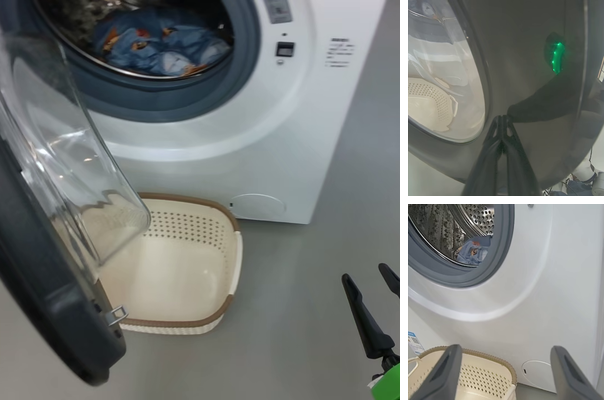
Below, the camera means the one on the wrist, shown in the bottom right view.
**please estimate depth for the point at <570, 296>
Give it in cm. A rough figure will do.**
around 34 cm

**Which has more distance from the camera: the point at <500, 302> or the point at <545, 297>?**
the point at <500, 302>

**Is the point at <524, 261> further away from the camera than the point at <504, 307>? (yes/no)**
no

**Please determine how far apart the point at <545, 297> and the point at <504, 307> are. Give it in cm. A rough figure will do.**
around 10 cm

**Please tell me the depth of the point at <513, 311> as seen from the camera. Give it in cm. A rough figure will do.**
around 42 cm

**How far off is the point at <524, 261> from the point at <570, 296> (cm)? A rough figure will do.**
around 9 cm

